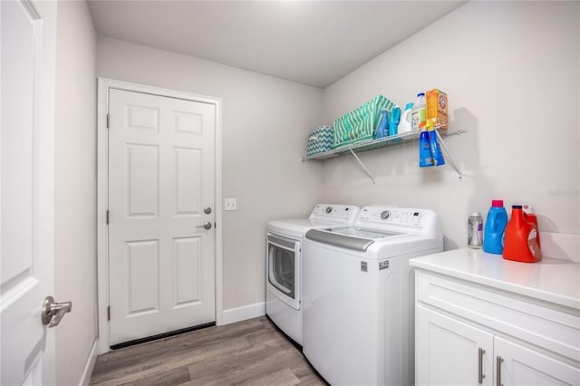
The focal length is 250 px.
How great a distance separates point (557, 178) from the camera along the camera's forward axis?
1.26 meters

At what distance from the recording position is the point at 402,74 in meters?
2.04

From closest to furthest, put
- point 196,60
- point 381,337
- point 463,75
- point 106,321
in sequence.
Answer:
1. point 381,337
2. point 463,75
3. point 106,321
4. point 196,60

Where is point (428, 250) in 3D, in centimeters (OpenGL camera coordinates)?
(85, -36, -155)

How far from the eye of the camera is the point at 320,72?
2.59 meters

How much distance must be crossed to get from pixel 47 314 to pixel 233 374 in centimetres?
142

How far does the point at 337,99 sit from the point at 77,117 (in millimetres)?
2264

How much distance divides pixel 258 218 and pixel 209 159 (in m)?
0.75

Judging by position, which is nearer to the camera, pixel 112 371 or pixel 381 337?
pixel 381 337

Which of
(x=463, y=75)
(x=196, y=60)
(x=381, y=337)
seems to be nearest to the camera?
(x=381, y=337)

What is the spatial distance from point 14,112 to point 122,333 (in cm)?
212

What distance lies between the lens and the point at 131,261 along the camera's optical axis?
80.6 inches

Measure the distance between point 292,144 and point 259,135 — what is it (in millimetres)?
393

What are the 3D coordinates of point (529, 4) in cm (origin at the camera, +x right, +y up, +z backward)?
(130, 102, -136)

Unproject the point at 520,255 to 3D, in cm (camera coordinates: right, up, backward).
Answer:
(110, -30, -120)

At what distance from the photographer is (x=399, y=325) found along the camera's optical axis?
1.37 meters

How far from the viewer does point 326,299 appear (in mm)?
1588

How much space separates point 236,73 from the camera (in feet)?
8.14

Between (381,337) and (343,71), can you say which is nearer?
(381,337)

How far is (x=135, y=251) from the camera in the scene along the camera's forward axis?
2.06 metres

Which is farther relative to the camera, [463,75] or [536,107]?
[463,75]

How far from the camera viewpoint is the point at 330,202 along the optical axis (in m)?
2.82

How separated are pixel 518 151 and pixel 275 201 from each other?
1.93 meters
